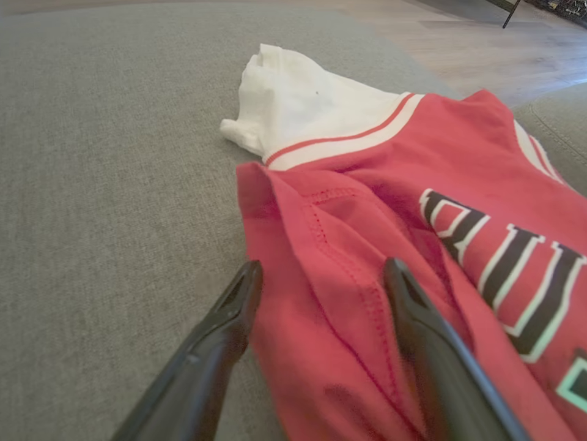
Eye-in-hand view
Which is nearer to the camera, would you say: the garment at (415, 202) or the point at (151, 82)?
garment at (415, 202)
